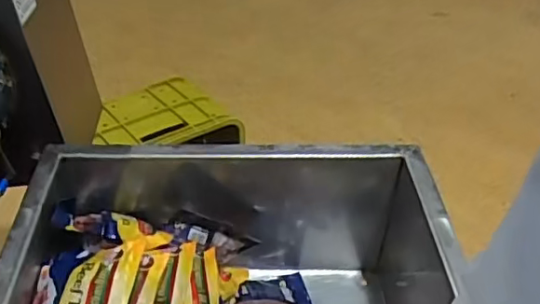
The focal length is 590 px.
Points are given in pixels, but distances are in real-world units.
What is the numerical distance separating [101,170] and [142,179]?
57 millimetres

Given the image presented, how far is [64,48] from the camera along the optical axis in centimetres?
96.2

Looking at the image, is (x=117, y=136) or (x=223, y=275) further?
(x=117, y=136)

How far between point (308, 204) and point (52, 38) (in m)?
0.493

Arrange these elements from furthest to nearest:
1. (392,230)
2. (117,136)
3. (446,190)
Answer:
(446,190) → (117,136) → (392,230)

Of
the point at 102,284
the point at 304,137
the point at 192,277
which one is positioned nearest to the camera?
the point at 102,284

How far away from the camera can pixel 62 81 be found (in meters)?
0.994

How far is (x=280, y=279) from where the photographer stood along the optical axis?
91.6 cm

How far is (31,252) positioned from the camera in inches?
27.59

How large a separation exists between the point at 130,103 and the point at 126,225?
2.162 ft

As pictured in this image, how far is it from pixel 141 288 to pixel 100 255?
0.202 feet

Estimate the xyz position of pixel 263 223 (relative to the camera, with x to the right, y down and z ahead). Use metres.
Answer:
(-0.010, 0.116, 0.947)

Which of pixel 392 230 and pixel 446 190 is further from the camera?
pixel 446 190

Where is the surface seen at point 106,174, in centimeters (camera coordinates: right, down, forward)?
(-22.8, 3.2, 80.6)

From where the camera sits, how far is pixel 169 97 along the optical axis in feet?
4.579

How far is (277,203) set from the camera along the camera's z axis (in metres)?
0.968

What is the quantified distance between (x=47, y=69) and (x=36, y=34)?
86 millimetres

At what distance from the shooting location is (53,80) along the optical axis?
989mm

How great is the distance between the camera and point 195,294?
702mm

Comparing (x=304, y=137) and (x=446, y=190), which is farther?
(x=304, y=137)

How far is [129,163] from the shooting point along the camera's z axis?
2.603 ft

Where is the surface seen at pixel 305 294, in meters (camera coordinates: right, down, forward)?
(0.055, 0.219, 0.899)

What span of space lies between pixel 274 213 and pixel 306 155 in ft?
0.608
